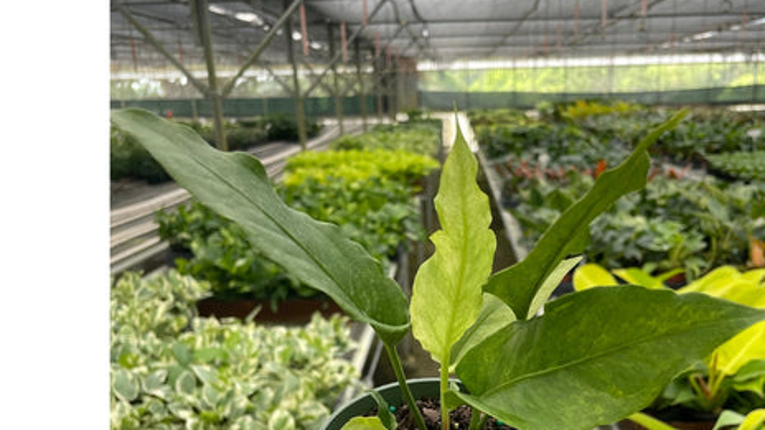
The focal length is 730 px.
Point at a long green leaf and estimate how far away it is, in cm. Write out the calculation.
Pixel: (596, 355)
Endpoints: (460, 397), (764, 312)
Size in pixels = sqrt((764 - 460)^2 + (397 - 312)^2) = 316 px
Real size: about 12.6 cm
Depth = focal length * real size / size in pixels = 730 * 12.6 / 316 = 29.1 cm
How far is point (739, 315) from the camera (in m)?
0.27
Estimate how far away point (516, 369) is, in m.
0.30
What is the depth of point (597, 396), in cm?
28.9
